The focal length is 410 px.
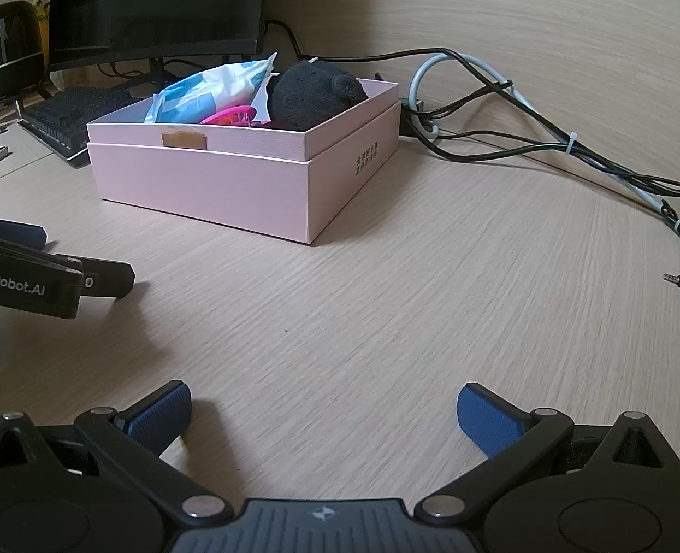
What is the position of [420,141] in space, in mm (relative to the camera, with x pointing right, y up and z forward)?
(79, 131, 375)

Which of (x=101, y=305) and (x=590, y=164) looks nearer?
(x=101, y=305)

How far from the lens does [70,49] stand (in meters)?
0.616

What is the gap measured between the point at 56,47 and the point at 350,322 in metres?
0.970

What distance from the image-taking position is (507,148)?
0.401 metres

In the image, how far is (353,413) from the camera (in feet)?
0.492

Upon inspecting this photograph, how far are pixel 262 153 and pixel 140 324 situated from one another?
11.3 cm

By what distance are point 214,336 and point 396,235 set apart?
0.432 ft

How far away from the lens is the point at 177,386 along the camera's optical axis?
0.119m

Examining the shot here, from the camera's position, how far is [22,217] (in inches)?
11.00

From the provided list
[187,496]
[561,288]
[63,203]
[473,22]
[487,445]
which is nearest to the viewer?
[187,496]

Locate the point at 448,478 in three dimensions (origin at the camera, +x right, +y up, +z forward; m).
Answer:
(0.039, -0.071, 0.127)

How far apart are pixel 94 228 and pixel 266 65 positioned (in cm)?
18.7

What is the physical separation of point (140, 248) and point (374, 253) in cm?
14.8

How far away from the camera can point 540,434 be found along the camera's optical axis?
7.7cm

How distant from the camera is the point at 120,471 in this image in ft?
0.199

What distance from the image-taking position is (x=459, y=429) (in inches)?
5.69

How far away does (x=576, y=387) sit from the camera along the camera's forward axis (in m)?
0.159

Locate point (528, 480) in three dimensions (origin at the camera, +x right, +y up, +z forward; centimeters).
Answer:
(3.7, -3.9, 6.7)

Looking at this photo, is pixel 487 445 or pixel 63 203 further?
pixel 63 203

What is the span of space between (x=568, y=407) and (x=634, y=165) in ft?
1.017

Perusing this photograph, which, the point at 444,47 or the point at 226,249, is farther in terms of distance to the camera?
the point at 444,47

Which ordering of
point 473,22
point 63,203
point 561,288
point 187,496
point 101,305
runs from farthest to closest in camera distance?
1. point 473,22
2. point 63,203
3. point 561,288
4. point 101,305
5. point 187,496
